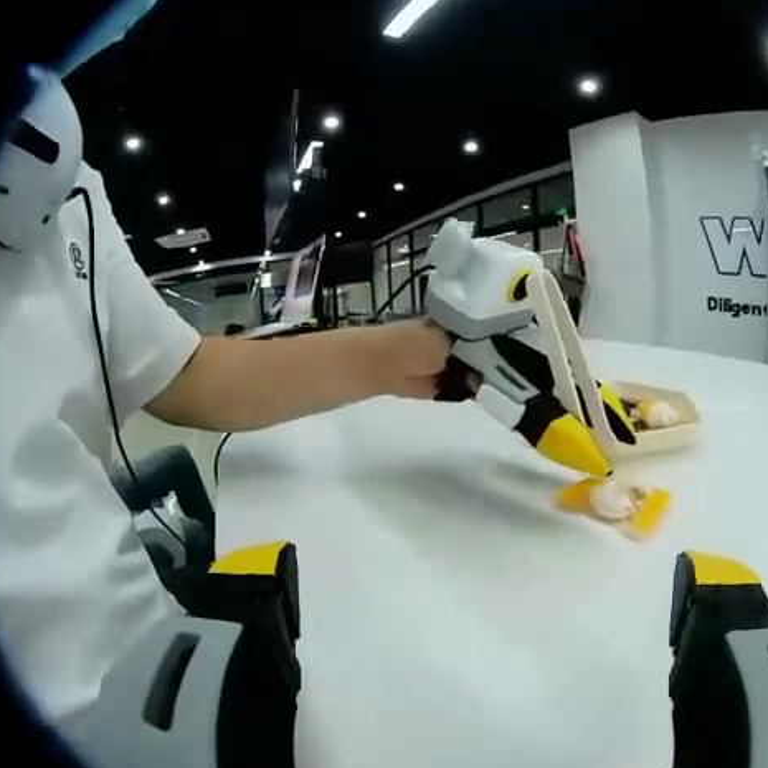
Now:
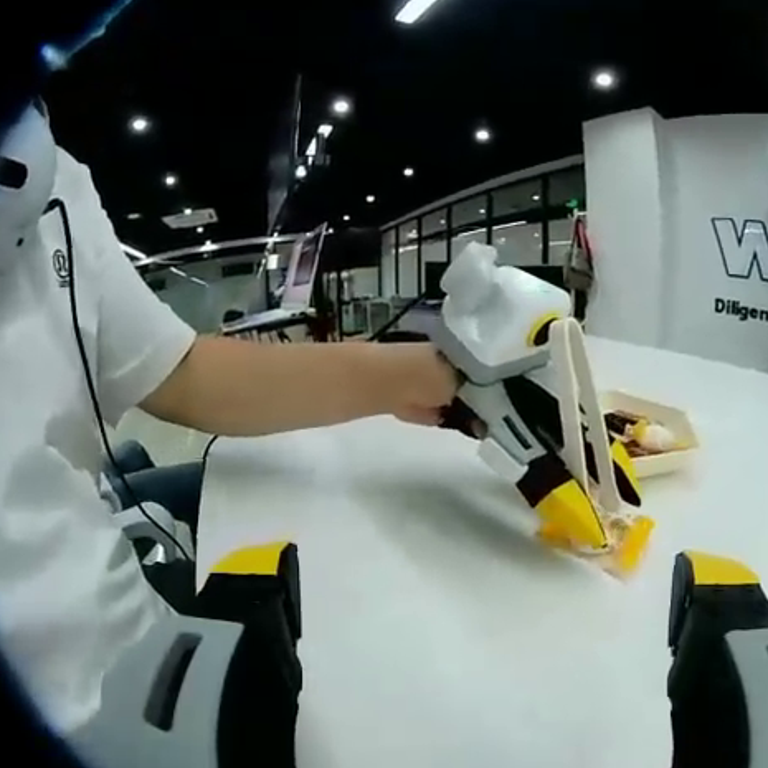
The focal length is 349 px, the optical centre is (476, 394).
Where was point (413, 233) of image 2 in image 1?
[405, 248]
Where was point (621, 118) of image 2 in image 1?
[607, 123]
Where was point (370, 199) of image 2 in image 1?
[362, 214]
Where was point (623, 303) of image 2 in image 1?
[616, 306]
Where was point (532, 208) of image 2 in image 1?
[522, 218]
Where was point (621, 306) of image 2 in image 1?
[615, 310]
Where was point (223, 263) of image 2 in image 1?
[217, 283]
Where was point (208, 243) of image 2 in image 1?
[202, 263]
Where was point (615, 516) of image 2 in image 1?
[629, 479]
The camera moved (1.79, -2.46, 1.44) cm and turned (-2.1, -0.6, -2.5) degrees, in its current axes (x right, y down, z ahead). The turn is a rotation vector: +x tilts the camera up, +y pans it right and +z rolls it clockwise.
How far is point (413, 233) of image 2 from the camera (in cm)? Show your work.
Match in image 1: (405, 248)
Lens distortion: too large to triangulate
Estimated depth: about 508.5 cm
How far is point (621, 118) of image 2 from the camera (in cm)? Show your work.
Match in image 1: (607, 123)
Lens distortion: too large to triangulate
Estimated depth: about 194.6 cm
